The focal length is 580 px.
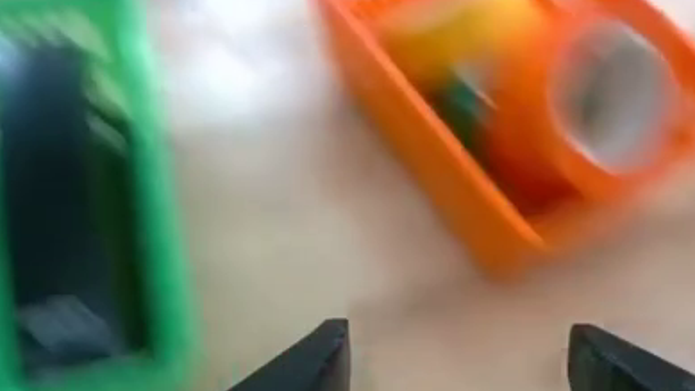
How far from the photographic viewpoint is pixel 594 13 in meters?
0.177

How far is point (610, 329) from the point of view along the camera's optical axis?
0.208 m

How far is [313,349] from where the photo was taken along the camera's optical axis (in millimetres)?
92

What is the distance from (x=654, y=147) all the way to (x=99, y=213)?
0.180 m

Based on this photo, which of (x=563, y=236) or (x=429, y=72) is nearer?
(x=563, y=236)

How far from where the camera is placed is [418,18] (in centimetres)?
23.0

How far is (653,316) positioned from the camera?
0.211 meters

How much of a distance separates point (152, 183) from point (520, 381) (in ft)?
0.465

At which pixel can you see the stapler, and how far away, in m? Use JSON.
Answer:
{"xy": [52, 188], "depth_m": 0.187}

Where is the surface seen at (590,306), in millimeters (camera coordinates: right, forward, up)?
(95, 214, -43)

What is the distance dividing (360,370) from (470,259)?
62 mm

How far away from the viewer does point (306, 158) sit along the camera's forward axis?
0.827ft

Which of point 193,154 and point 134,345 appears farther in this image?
point 193,154

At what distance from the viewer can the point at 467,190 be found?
19.1 cm

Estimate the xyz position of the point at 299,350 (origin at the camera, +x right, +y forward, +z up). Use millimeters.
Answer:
(-8, 92, -25)

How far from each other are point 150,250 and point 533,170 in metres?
0.127

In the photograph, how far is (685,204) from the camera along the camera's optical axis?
241 millimetres

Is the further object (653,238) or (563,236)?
(653,238)
